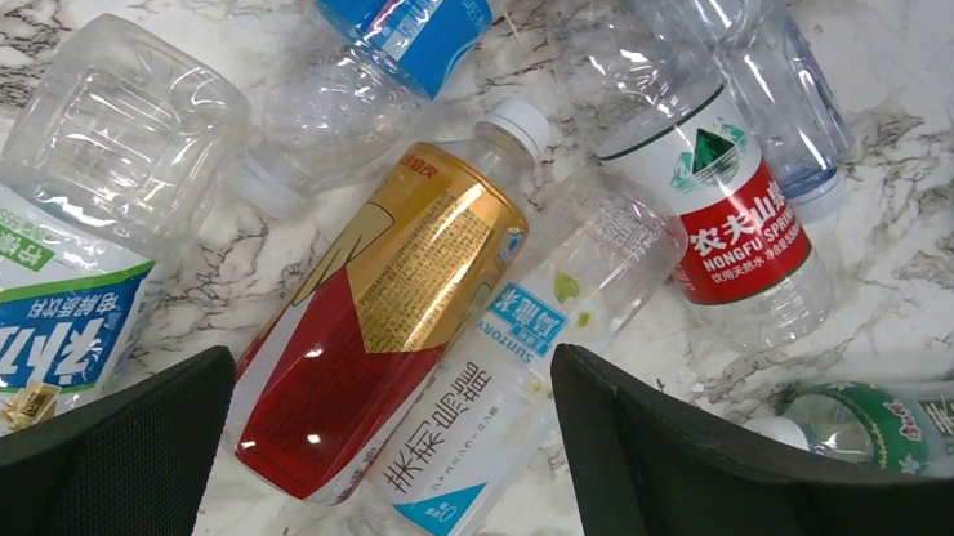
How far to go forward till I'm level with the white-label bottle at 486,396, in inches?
1.1
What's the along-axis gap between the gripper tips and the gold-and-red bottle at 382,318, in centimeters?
4.1
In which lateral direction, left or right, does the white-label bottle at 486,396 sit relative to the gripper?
right
